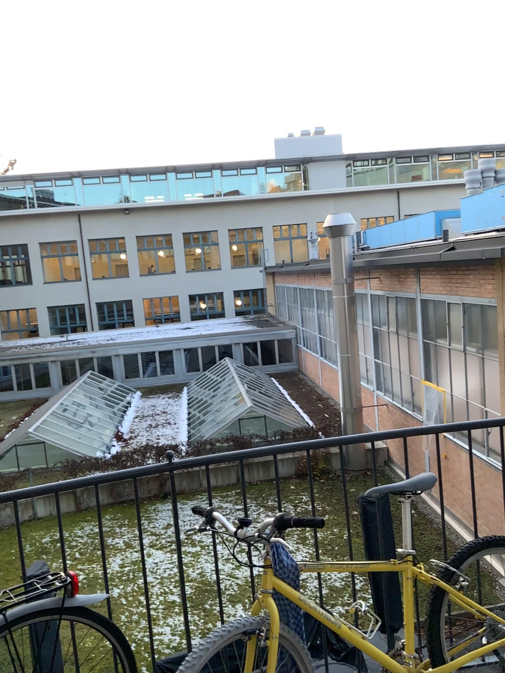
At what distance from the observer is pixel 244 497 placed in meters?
2.17

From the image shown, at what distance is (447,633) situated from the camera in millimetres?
1933

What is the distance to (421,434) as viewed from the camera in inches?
84.4

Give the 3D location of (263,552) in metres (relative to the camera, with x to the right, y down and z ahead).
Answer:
(0.04, 0.73, 1.83)

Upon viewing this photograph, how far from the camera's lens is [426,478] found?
6.74ft

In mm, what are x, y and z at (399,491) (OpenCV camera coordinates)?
(535, 586, 2021)

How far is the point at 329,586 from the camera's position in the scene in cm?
210

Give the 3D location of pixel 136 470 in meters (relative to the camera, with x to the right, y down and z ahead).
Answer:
(-0.39, 0.48, 1.91)

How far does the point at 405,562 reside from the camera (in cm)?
198

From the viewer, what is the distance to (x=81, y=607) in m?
1.84

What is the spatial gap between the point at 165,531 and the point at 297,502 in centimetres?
57

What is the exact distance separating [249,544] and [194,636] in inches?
16.0

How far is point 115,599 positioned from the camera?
1921mm

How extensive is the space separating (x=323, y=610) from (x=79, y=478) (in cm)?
99

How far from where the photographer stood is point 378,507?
2.01m
